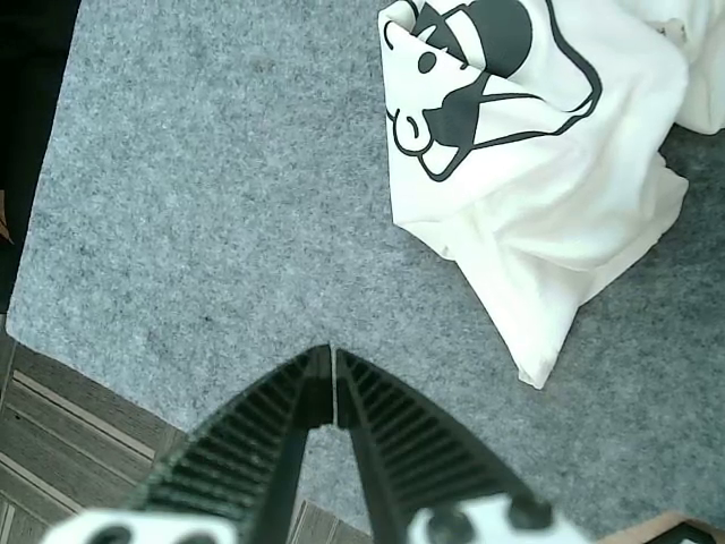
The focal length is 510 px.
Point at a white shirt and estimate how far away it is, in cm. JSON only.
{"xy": [544, 193], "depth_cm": 21.8}
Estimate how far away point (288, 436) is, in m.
0.100
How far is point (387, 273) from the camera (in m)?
0.287
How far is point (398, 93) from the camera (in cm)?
24.0
